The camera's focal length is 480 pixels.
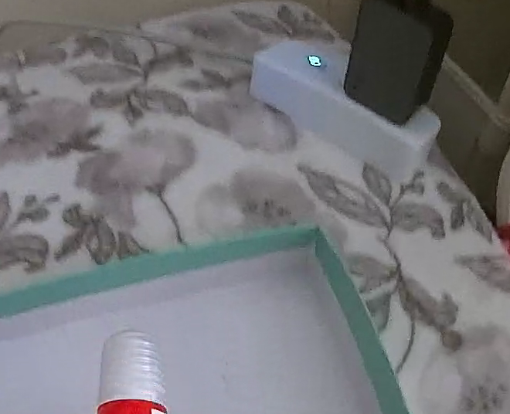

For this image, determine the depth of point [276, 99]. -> roughly 11.8 inches
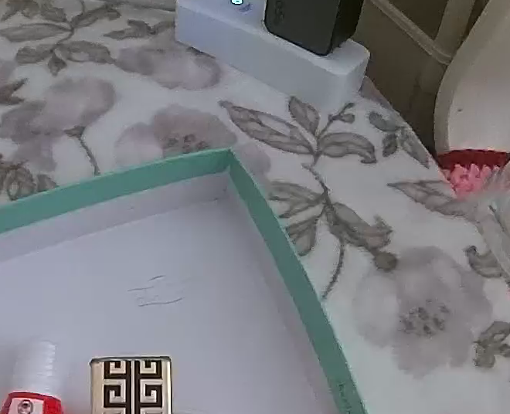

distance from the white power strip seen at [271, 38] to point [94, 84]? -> roughly 4.1 inches
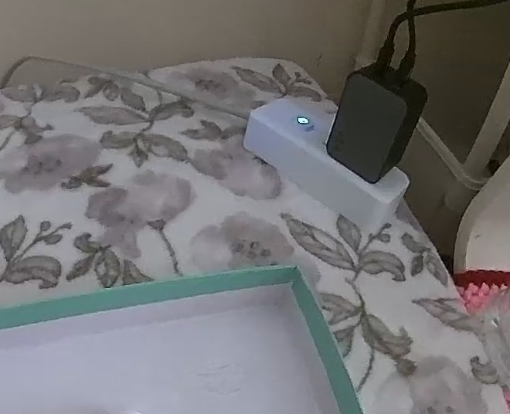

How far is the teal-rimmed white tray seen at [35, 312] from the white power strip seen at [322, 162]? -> roughly 8.0 inches
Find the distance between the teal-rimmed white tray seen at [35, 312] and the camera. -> roughly 7.9 inches
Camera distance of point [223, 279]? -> roughly 9.0 inches
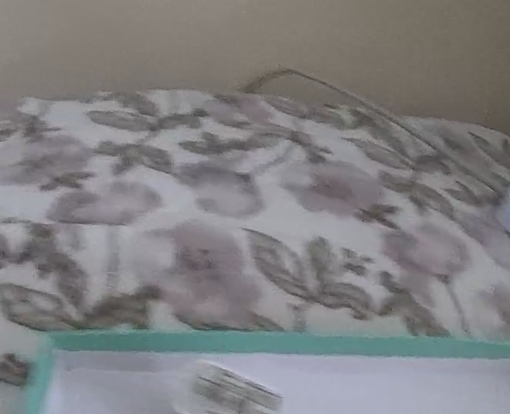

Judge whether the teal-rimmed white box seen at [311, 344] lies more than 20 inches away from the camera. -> no
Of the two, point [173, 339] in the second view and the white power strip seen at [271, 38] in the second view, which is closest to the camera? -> point [173, 339] in the second view
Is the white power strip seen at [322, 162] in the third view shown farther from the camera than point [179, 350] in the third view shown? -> yes
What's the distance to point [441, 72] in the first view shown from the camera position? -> roughly 14.9 inches
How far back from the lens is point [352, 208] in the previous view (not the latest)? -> roughly 12.5 inches
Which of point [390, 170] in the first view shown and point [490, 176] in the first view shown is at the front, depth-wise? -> point [390, 170] in the first view shown
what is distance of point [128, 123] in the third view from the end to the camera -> roughly 9.7 inches
